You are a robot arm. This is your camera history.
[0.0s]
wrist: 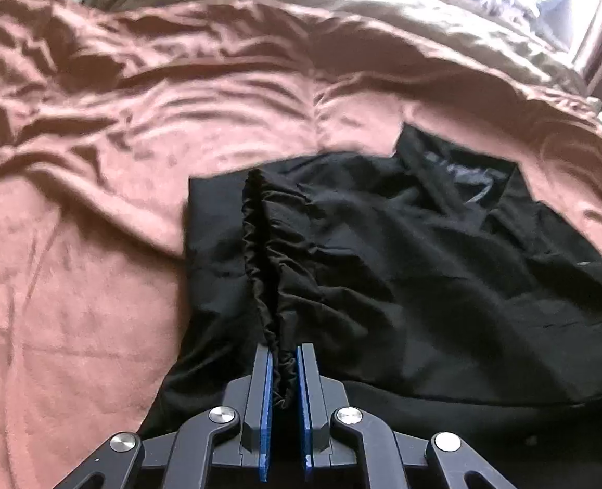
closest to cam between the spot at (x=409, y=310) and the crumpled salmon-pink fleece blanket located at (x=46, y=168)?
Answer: The spot at (x=409, y=310)
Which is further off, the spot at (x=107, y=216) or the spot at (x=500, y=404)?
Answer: The spot at (x=107, y=216)
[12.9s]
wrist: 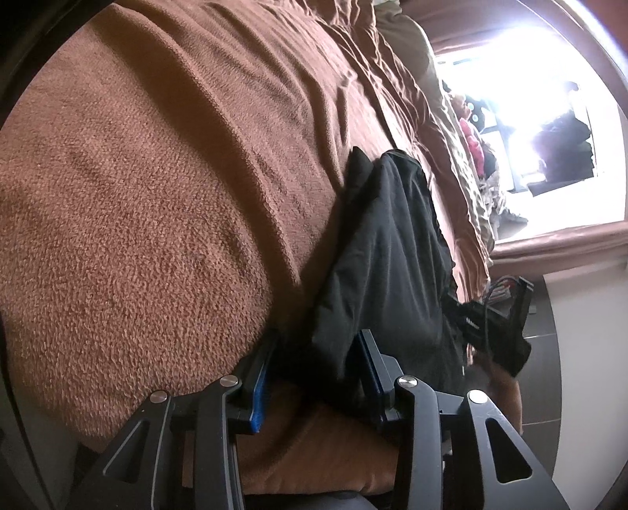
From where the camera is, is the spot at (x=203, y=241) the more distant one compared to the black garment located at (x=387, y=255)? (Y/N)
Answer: N
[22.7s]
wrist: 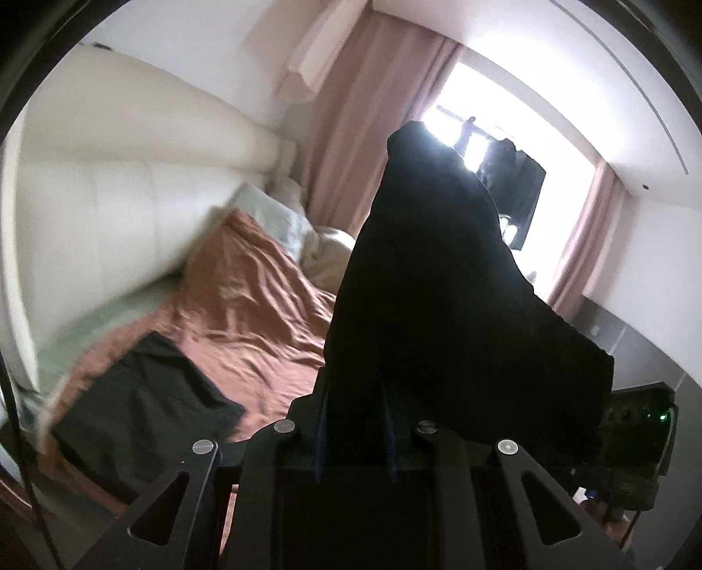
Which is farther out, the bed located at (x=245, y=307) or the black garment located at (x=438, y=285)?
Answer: The bed
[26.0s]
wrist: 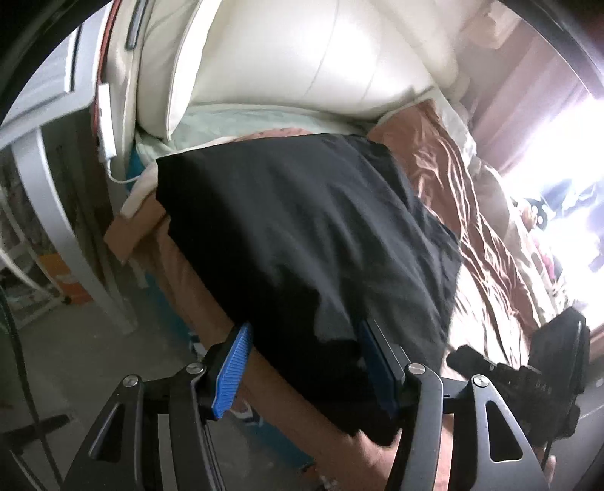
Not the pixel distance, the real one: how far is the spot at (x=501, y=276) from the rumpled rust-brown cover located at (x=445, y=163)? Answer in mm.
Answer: 510 mm
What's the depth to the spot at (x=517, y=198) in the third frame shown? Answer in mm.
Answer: 1849 mm
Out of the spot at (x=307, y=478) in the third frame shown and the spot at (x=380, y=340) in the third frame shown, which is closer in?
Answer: The spot at (x=307, y=478) in the third frame shown
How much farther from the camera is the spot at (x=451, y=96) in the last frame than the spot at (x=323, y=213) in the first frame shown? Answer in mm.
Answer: 714 mm
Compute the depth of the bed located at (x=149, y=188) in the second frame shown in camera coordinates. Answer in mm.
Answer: 71 mm
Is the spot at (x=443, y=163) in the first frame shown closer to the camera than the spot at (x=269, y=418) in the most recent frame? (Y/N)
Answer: N
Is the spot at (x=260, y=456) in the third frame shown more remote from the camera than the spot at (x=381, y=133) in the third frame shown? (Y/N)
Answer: N
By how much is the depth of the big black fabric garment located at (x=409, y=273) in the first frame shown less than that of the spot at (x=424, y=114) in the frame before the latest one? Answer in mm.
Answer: 1167 mm
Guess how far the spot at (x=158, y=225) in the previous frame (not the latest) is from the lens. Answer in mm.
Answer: 599 mm
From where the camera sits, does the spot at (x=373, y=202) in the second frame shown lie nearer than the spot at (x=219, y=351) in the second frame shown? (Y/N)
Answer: N
